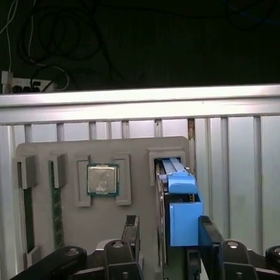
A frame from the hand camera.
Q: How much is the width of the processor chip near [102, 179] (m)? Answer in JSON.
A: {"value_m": 0.035}
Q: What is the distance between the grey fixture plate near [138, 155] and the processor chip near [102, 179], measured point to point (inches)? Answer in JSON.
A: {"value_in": 1.9}
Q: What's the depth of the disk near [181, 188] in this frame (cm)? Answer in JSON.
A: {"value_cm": 16.5}
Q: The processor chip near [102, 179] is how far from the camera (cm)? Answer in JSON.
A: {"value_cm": 29.5}
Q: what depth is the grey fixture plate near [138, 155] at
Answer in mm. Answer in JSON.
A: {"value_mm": 305}
